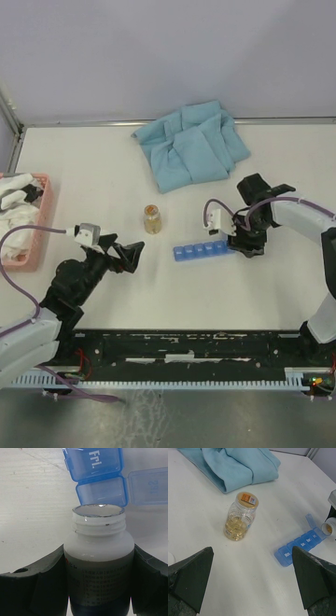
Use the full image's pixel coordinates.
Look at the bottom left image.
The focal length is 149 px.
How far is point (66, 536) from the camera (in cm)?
16.7
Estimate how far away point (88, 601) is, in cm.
9.5
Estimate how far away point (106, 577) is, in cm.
8.9
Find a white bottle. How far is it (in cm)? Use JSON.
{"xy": [99, 559], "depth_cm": 8.5}
